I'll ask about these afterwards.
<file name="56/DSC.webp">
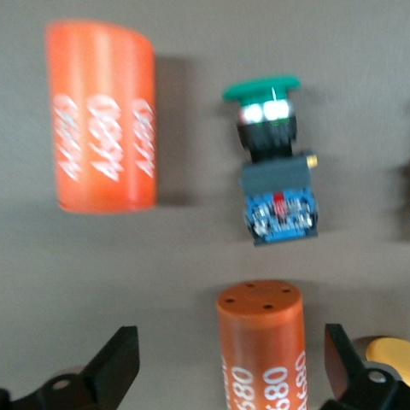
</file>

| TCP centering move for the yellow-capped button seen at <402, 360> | 3.6 in right / 0.8 in down. |
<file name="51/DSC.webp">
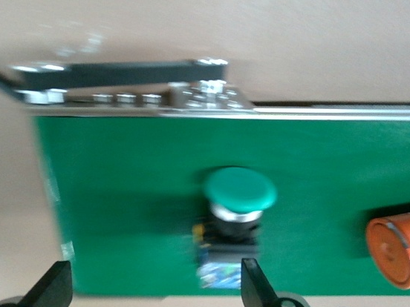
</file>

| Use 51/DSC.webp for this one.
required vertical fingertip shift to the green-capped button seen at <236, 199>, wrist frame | 1.5 in up. |
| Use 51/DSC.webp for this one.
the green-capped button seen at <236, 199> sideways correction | 1.8 in right. |
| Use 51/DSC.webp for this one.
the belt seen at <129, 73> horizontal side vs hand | Left. |
